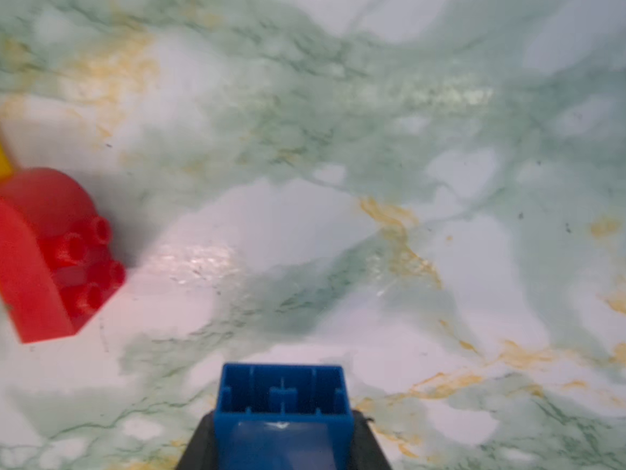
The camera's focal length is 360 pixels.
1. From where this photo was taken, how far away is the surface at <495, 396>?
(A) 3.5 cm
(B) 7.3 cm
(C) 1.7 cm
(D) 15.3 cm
D
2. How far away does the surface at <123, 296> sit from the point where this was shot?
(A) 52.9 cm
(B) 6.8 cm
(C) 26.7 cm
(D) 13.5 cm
D
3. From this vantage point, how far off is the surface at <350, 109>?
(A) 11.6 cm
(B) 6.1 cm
A
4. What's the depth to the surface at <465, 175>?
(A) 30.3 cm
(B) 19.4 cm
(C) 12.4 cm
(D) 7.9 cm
C
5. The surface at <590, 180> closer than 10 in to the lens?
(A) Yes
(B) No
A
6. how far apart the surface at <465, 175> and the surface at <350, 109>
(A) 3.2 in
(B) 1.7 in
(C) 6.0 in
B
